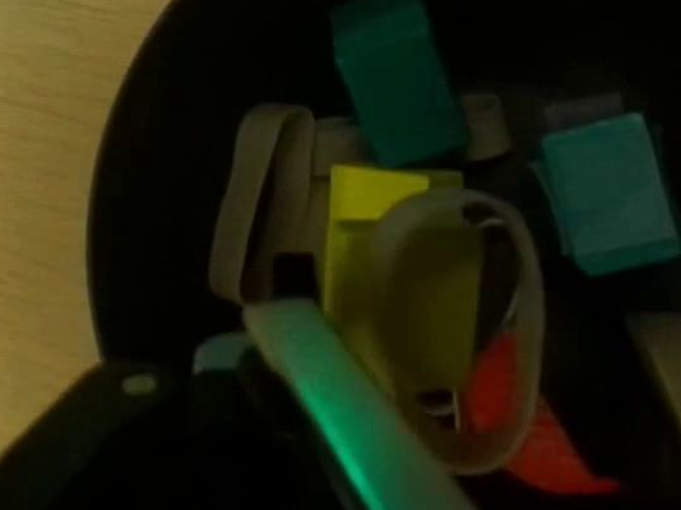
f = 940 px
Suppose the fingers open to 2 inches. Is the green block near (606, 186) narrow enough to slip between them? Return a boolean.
true

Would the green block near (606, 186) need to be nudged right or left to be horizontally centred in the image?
left

